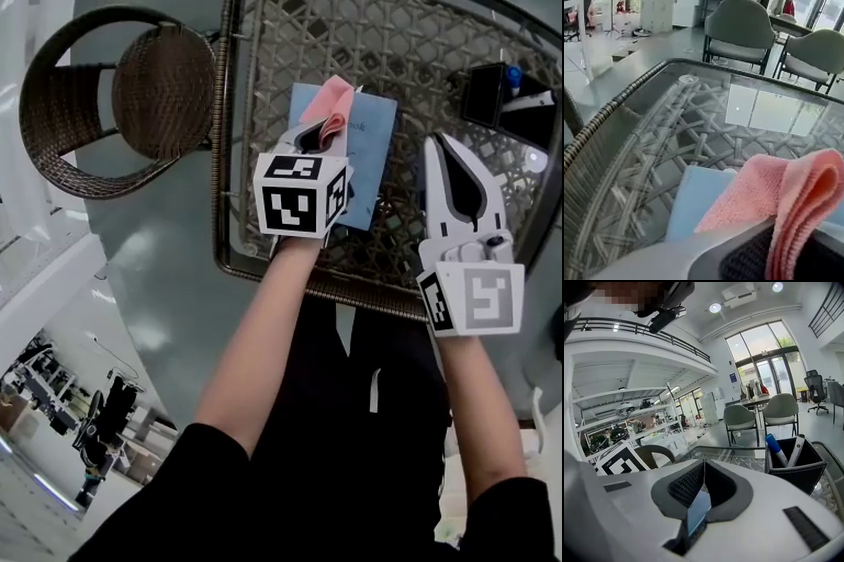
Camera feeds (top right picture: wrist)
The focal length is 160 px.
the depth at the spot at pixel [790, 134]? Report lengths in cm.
19.8 centimeters
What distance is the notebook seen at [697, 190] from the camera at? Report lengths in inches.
4.8 inches
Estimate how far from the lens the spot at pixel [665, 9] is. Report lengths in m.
3.413 meters
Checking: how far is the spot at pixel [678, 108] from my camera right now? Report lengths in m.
0.227 meters
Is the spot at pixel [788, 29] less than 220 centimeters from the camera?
yes
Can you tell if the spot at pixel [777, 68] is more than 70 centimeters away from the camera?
yes
